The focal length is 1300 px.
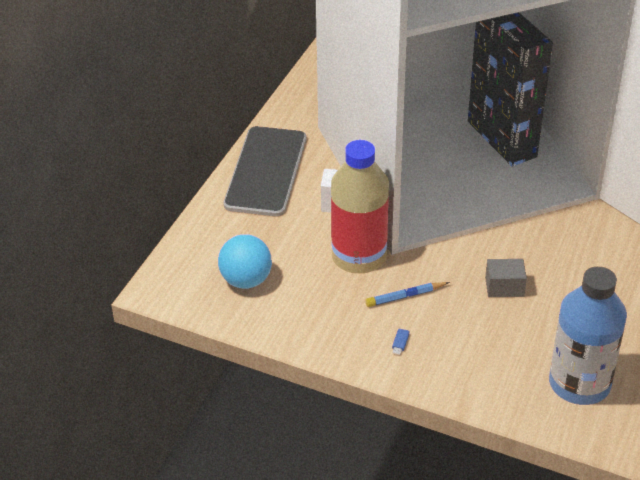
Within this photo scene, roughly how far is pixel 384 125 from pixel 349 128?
0.415 feet

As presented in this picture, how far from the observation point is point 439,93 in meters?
1.600

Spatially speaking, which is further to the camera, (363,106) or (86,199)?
(86,199)

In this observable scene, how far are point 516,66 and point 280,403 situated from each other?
1.076 metres

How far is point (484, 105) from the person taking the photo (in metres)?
1.509

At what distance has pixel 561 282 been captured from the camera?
4.518 feet

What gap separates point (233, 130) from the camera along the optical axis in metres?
2.121

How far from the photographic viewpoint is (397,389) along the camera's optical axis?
1.275 m

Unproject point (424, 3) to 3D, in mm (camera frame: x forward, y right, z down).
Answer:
(1243, 100, -226)

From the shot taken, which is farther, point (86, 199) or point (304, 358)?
point (86, 199)

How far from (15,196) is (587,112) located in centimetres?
67.7

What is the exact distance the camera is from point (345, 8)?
134.8cm

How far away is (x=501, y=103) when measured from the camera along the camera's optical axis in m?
1.471

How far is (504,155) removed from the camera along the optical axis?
1506mm

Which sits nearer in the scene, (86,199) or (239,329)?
(239,329)

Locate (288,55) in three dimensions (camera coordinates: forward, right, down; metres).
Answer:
(2.253, -0.054, -0.319)

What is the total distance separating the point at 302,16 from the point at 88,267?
702 millimetres
